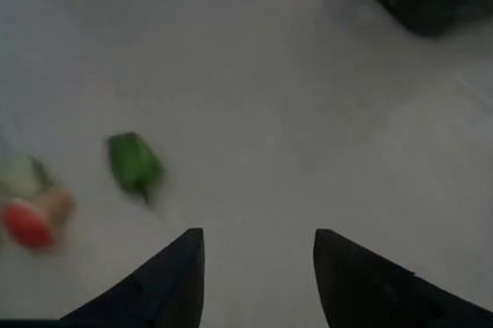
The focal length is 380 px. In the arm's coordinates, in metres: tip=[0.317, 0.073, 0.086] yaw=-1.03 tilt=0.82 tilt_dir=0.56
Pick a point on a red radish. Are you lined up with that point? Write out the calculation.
Red radish: pixel (32, 218)
Spot straight below the gripper: (251, 295)
Error right in the picture ≈ -0.112 m
Error up in the picture ≈ 0.035 m
Picture right, in the arm's axes = (cos(yaw), sin(yaw)) = (cos(-1.03), sin(-1.03)) = (0.515, -0.857)
Picture up, in the arm's axes = (-sin(yaw), cos(yaw)) = (0.857, 0.515)
Move = error right × picture right + error up × picture up = -0.112 × (0.515, -0.857) + 0.035 × (0.857, 0.515) = (-0.028, 0.114) m
New position = tip + move = (0.317, 0.073) + (-0.028, 0.114) = (0.289, 0.187) m
Distance to move = √((-0.028)² + 0.114²) = 0.117 m
Lined up (within 0.02 m)? 0.117 ≥ 0.02, so no
